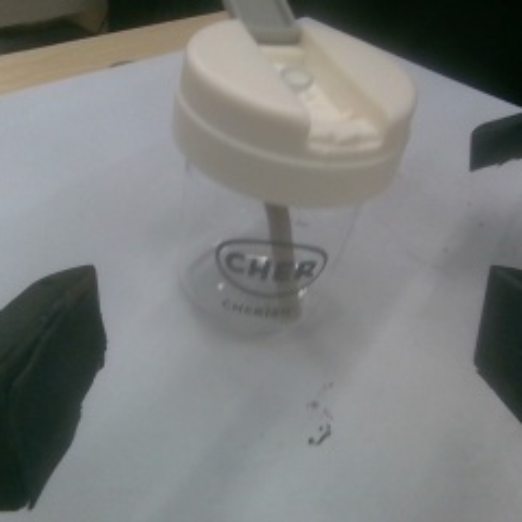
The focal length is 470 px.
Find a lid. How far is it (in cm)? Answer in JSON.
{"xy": [294, 112], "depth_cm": 13.0}
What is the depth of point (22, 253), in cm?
22.9
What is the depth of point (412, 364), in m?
0.222
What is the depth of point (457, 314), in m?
0.251
